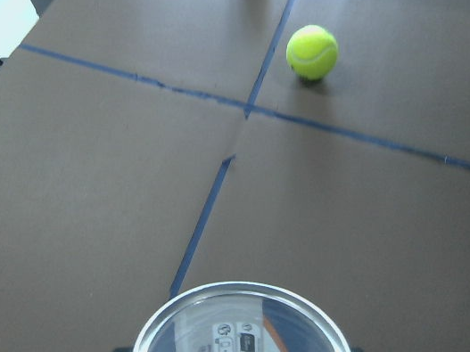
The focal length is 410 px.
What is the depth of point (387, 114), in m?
0.546
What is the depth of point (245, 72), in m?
0.610
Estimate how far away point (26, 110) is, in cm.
61.0
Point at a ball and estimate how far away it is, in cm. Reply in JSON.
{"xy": [311, 48], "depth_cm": 54.2}
